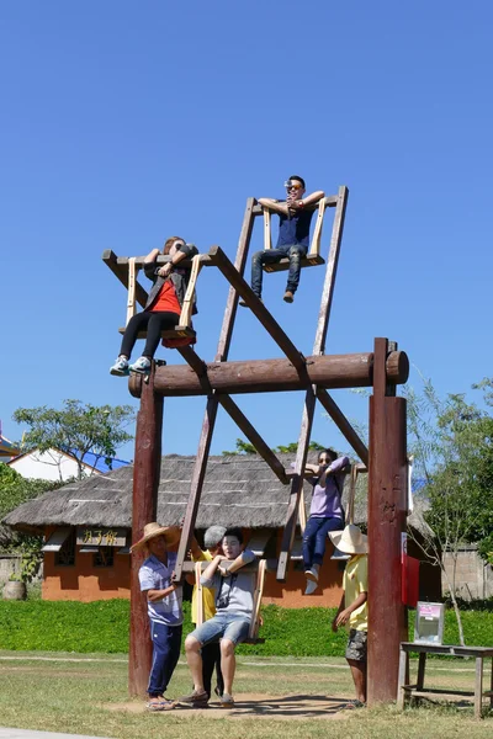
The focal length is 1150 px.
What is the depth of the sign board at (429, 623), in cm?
1053.1
